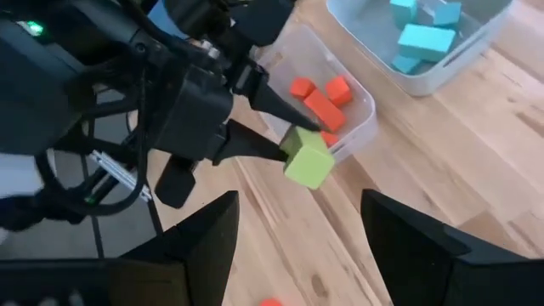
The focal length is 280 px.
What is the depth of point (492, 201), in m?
0.321
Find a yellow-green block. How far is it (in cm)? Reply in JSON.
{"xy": [310, 161], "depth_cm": 20.7}
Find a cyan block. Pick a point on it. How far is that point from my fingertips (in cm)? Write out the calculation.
Where the fingertips would meet: pixel (304, 200), depth ≈ 10.9 cm
Cyan block: pixel (426, 42), depth ≈ 35.2 cm
Ahead = object depth - fingertip depth = 35.2 - 10.9 = 24.3 cm
Right of the fingertips ≈ 18.1 cm
Down from the fingertips ≈ -16.2 cm
Total distance = √(ahead² + right² + down²) = √(24.3² + 18.1² + (-16.2)²) = 34.4 cm
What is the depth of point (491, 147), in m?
0.333
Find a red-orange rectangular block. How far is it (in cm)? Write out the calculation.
Position in the image: (327, 111)
Edges: (310, 95), (340, 126)
Apparent span = √((340 - 310)² + (126 - 95)²) = 43 px
True span ≈ 6.7 cm
Distance from the camera = focal length · true span / apparent span = 280 · 6.7 / 43 = 43.6 cm
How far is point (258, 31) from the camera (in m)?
0.192
